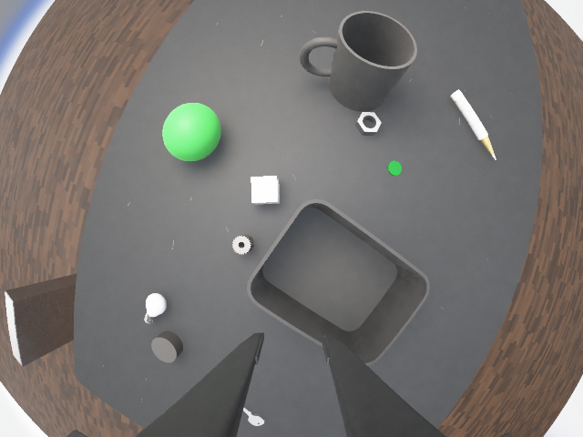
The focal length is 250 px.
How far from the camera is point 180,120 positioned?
21.6 centimetres

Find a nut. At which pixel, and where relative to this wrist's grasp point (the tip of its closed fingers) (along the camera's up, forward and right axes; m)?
(371,118), offset (0.184, 0.146, 0.095)

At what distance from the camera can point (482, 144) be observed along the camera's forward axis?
27.3 cm

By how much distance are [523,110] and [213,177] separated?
523 mm

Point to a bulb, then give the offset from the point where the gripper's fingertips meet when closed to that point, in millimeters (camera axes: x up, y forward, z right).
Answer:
(154, 307), offset (-44, 131, -167)

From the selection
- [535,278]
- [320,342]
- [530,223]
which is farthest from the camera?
[535,278]

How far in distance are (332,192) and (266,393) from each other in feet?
0.925

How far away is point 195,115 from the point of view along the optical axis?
0.220 meters

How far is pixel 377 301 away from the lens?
0.898ft

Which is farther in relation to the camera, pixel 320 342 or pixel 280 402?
pixel 280 402

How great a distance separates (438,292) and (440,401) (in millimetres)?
205

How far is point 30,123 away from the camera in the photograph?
129.0cm

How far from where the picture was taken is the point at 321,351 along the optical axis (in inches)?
10.96

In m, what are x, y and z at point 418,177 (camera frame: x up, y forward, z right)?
(0.051, 0.276, 0.157)

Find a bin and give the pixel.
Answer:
[338,282]

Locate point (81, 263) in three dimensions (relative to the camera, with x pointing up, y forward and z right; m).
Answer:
(-0.071, 0.288, -0.331)

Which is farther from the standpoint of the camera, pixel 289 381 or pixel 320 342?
pixel 289 381

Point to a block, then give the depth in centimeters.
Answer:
[265, 189], 25.3 centimeters

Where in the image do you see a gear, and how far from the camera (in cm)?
(240, 245), 26.5 cm

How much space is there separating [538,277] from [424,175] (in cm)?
200.6

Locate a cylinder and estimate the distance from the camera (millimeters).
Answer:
(167, 346), 261 millimeters

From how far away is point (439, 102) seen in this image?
27.5 cm

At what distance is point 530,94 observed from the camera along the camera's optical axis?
269 millimetres
